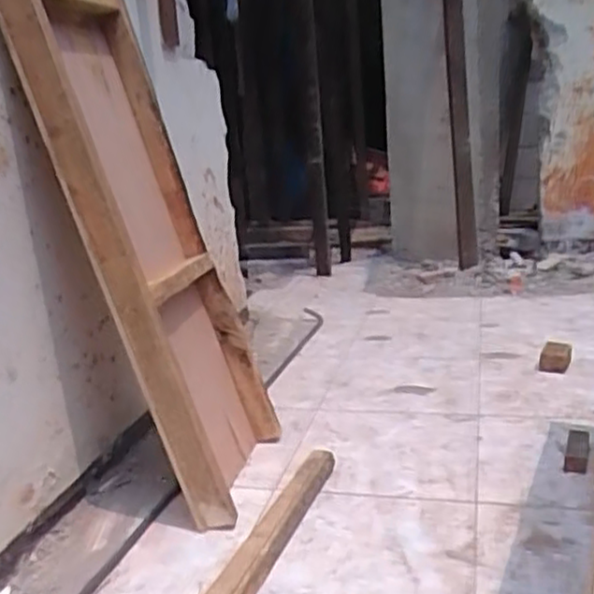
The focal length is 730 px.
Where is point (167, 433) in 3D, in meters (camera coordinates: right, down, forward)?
(-0.239, 0.252, 1.351)

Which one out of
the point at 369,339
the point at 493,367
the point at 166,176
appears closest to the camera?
the point at 166,176

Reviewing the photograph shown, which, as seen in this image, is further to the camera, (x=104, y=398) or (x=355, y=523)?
(x=104, y=398)

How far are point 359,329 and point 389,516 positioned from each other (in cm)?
126.8

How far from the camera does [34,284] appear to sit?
135.7cm

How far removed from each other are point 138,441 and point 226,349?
0.303 metres

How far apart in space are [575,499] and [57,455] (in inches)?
39.50

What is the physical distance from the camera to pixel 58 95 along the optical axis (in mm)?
1260

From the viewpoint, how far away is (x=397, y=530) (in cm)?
134.9

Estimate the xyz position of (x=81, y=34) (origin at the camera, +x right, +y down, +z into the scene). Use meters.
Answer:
(-0.447, -0.546, 1.485)

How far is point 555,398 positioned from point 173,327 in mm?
1024

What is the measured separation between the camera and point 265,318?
286.4 cm

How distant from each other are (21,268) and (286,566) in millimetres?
709

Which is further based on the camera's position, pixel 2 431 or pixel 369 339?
pixel 369 339

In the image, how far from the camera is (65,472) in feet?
4.711

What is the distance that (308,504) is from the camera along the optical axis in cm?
142.6

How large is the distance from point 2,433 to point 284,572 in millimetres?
537

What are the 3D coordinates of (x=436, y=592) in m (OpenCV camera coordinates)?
(0.221, 0.470, 1.179)

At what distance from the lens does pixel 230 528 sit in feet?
4.582

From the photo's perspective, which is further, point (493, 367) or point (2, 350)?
point (493, 367)

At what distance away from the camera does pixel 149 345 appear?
1341 millimetres

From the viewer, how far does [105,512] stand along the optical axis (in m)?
1.507

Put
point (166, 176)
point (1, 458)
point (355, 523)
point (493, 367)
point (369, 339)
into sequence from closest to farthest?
point (1, 458), point (355, 523), point (166, 176), point (493, 367), point (369, 339)
